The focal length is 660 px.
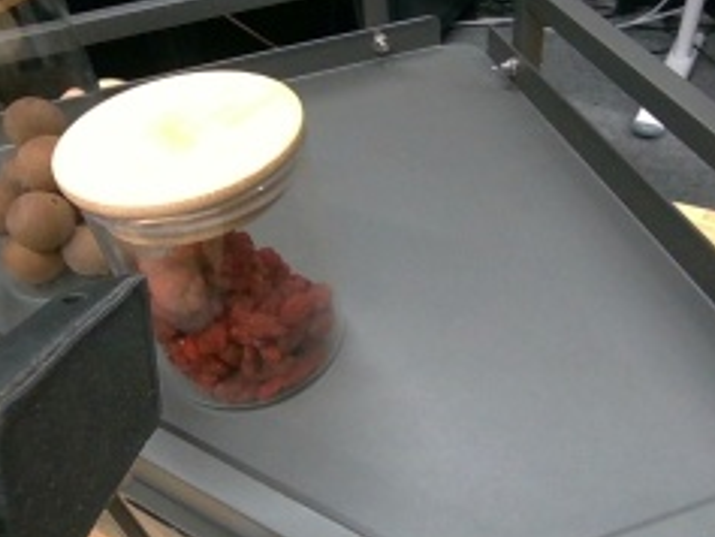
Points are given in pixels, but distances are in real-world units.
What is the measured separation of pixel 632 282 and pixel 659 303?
13 millimetres

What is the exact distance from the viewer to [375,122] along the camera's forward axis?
0.330 meters

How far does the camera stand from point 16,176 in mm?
226

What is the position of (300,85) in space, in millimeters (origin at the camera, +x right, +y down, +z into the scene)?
(-32, -102, 366)

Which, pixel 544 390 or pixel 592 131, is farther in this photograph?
pixel 592 131

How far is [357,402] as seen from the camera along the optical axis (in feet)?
0.695

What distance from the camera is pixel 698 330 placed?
0.215 m

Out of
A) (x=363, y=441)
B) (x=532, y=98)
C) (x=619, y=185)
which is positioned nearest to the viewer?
(x=363, y=441)

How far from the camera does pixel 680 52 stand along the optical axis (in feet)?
5.359

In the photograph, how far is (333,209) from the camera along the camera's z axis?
0.933 ft

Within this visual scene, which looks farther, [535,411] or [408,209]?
[408,209]

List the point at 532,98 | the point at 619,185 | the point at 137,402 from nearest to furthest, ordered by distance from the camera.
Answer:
the point at 137,402, the point at 619,185, the point at 532,98

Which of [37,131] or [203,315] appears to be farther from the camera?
[37,131]

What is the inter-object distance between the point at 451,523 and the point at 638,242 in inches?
5.22

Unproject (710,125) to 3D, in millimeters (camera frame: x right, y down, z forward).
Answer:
(114, -46, 204)

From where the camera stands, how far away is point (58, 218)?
0.246m

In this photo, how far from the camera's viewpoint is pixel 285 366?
0.208m

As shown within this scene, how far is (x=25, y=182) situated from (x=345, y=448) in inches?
5.58

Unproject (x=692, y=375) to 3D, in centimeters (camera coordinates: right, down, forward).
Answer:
(10.6, 3.4, 20.3)

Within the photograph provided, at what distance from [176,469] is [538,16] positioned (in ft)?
0.849

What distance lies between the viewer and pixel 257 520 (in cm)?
16.6
